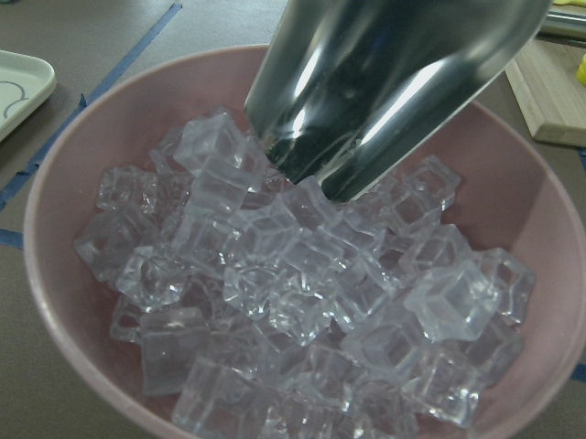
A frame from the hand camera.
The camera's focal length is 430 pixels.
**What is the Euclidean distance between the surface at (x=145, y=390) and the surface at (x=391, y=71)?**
Approximately 14.2 cm

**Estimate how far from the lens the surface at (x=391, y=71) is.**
Approximately 15.6 cm

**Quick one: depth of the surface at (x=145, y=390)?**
Approximately 14.4 cm

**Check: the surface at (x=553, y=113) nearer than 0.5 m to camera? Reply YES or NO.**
YES

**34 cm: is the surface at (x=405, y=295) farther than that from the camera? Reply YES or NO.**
NO

